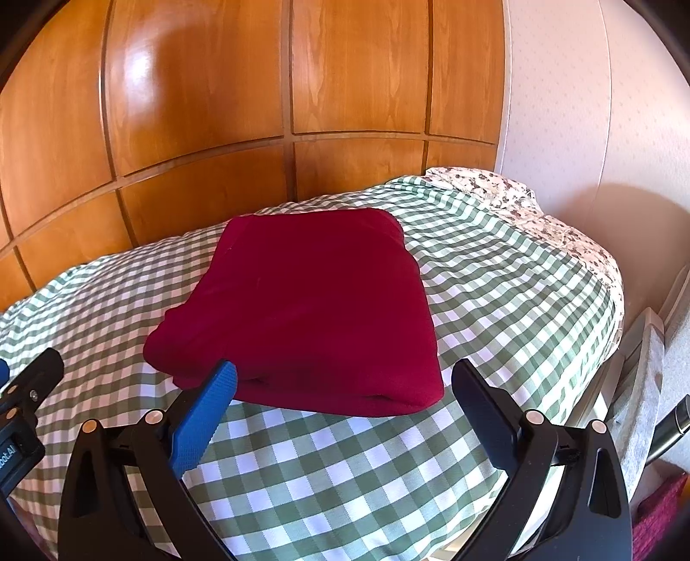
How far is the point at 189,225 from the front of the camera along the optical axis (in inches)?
19.62

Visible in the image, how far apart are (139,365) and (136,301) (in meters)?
0.119

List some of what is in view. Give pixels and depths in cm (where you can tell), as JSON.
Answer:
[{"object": "metal handle", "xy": [672, 423]}, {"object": "white wall", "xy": [603, 108]}, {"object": "dark red garment", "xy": [310, 302], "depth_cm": 18.8}, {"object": "floral sheet", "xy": [534, 218], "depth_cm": 56.9}]

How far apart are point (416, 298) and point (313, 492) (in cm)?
16.4

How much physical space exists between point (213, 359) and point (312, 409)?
0.073m

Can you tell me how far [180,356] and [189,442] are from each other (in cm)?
10.0

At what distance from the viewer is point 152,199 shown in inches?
16.77

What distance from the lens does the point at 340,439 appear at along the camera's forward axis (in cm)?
17.2

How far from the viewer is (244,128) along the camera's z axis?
43.9cm

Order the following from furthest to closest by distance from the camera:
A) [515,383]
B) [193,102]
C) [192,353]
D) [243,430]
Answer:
1. [193,102]
2. [515,383]
3. [243,430]
4. [192,353]

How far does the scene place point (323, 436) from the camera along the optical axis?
0.174 m

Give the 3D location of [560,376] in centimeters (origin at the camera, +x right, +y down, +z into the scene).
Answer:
(23.4, 9.2, 21.2)

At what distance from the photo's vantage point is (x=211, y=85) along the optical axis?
1.154ft

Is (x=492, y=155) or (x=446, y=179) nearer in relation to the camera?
(x=446, y=179)

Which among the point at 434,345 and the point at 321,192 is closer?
the point at 434,345

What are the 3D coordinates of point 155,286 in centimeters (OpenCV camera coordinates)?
(-25.5, -0.6, 29.7)

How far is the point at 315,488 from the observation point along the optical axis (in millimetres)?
142

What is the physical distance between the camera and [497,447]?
2.50 inches
